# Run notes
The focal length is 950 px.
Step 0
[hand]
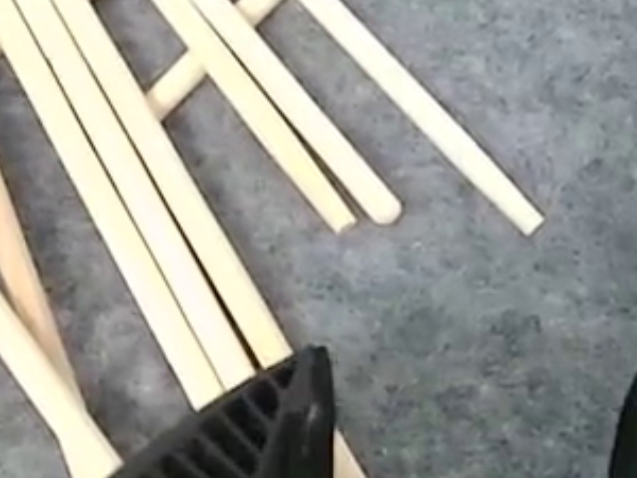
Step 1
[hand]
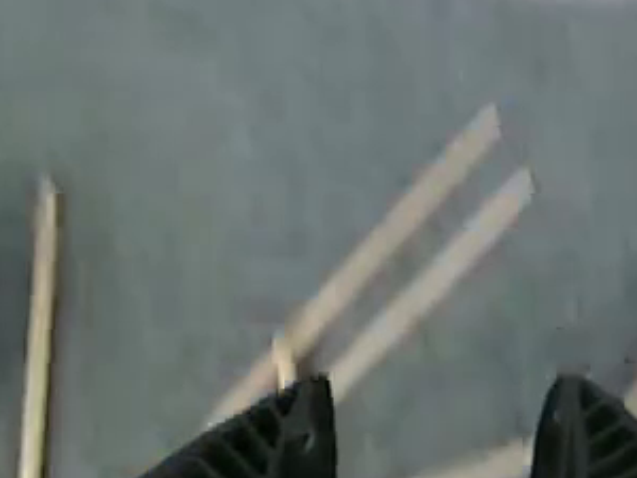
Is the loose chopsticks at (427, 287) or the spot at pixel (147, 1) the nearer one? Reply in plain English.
The nearer to the camera, of the loose chopsticks at (427, 287) and the spot at pixel (147, 1), is the loose chopsticks at (427, 287).
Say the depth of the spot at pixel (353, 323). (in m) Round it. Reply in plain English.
The depth of the spot at pixel (353, 323) is 0.32 metres.
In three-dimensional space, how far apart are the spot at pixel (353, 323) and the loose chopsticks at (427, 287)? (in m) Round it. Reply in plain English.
The spot at pixel (353, 323) and the loose chopsticks at (427, 287) sit about 0.03 metres from each other.
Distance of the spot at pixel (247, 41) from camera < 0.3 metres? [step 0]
Yes.
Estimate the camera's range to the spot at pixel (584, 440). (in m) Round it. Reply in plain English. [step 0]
The depth of the spot at pixel (584, 440) is 0.16 metres.
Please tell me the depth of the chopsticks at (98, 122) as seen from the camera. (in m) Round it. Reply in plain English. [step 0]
Along the camera's viewing axis, the chopsticks at (98, 122) is 0.17 metres out.
